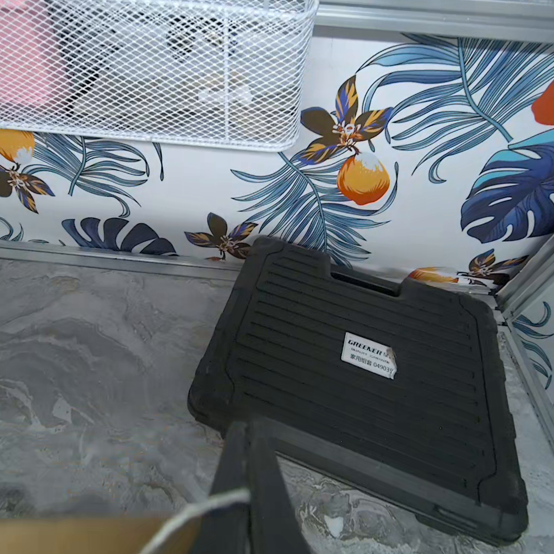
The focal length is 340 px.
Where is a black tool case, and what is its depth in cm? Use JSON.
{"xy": [414, 435], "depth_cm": 38.4}
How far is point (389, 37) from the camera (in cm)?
36.2
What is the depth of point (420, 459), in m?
0.368
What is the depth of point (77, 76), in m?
0.300
